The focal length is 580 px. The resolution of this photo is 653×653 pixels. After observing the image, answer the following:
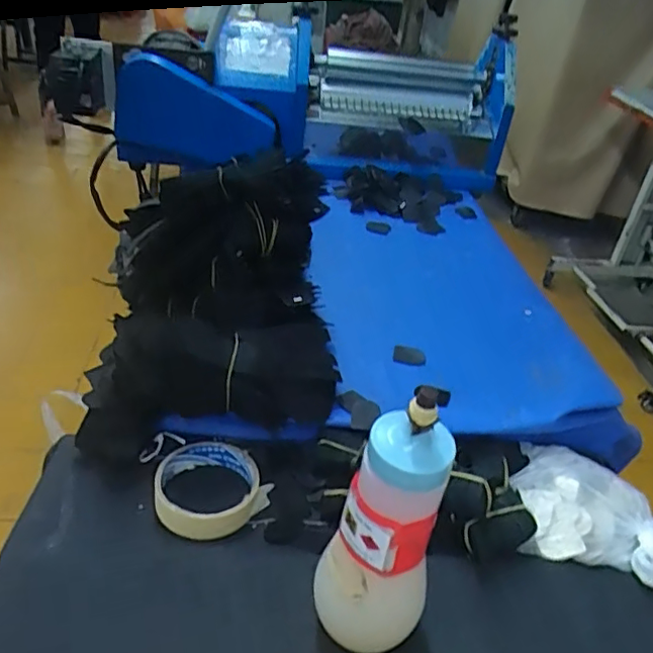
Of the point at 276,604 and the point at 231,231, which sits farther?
the point at 231,231

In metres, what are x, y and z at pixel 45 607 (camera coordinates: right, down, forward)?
(-0.183, 0.183, 0.378)

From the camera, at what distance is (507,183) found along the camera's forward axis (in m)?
2.696

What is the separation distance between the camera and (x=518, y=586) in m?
0.450

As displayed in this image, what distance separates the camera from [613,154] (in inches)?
95.41

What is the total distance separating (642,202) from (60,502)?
229.6cm

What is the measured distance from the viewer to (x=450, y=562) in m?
0.447

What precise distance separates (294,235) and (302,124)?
0.512m

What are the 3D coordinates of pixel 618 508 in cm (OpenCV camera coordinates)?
(24.8, 15.5, 49.3)

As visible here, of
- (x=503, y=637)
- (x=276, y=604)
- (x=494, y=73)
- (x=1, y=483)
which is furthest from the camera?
(x=1, y=483)

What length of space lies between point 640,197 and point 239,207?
2066 millimetres

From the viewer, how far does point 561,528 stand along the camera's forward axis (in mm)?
469

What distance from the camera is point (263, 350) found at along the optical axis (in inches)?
19.69

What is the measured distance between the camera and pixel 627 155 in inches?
94.82

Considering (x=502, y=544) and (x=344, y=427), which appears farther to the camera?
(x=344, y=427)

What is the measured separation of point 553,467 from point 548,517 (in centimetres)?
5.9

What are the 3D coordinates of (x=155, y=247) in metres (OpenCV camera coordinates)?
(-0.167, -0.077, 0.564)

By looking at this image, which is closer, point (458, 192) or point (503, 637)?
point (503, 637)

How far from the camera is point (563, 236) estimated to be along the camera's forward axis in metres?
2.652

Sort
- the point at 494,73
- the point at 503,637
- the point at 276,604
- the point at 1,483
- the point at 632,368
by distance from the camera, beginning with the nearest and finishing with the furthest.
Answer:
the point at 276,604, the point at 503,637, the point at 494,73, the point at 1,483, the point at 632,368

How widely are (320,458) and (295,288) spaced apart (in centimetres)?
16.1

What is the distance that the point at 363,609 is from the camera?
13.83 inches

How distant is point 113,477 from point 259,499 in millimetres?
125
